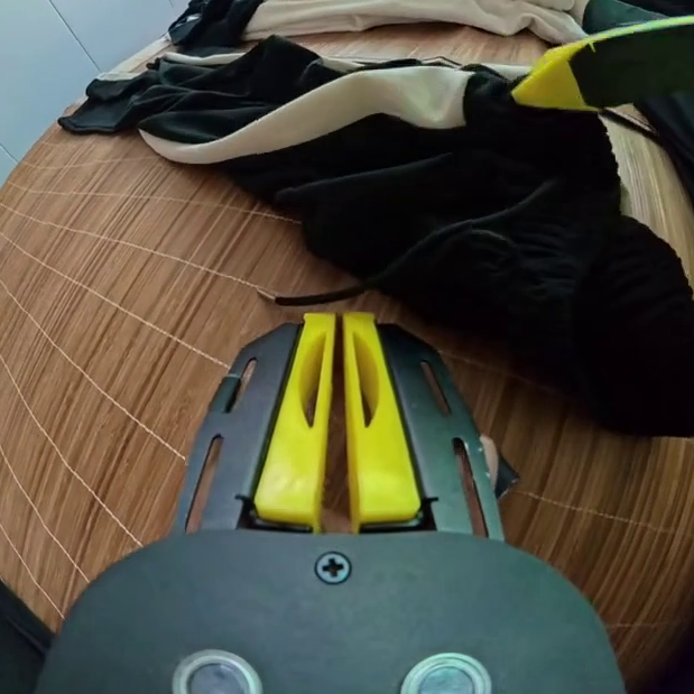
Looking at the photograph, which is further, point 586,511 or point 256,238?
point 256,238

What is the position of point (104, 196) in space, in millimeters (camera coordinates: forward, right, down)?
(279, -287, -173)

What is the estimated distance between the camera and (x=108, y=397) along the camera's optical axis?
19.1 centimetres

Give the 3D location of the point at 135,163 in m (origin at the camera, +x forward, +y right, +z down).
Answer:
(0.287, -0.257, -0.219)

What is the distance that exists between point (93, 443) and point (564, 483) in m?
0.301

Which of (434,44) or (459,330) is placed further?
(434,44)

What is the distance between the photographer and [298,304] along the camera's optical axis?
183mm

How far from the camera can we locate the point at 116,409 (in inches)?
7.38

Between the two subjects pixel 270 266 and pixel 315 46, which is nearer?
pixel 270 266

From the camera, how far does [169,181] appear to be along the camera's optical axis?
257 millimetres

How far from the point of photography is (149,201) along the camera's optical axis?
25.3 cm

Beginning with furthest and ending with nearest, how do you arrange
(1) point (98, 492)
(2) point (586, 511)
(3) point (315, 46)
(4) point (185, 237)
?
(3) point (315, 46), (4) point (185, 237), (1) point (98, 492), (2) point (586, 511)

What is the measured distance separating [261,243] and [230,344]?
0.075 metres

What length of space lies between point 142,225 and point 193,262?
92 mm

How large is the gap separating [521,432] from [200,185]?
1.013ft

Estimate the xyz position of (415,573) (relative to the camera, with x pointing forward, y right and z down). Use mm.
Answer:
(49, 13, 41)

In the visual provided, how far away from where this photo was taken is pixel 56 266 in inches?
10.07

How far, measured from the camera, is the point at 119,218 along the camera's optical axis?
0.841 feet

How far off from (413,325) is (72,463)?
26.7 cm

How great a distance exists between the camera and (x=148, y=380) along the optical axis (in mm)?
191

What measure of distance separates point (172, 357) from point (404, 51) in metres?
0.416

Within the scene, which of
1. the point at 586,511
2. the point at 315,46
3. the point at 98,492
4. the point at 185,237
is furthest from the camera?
the point at 315,46

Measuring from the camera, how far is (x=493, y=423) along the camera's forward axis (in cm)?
15.0
